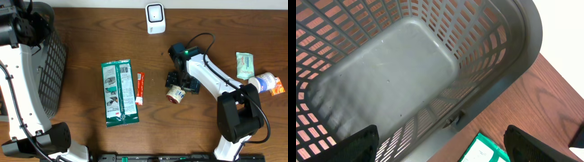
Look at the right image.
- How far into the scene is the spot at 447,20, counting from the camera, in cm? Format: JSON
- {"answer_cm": 35.6}
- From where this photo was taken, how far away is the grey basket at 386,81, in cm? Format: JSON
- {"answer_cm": 40.3}
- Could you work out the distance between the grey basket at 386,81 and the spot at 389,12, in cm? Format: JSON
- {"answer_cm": 17.8}
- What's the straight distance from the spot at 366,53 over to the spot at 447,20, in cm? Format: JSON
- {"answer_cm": 23.7}
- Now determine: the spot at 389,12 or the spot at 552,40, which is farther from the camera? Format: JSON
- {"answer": "spot at 552,40"}
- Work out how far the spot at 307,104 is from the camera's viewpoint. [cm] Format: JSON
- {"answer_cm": 35.8}
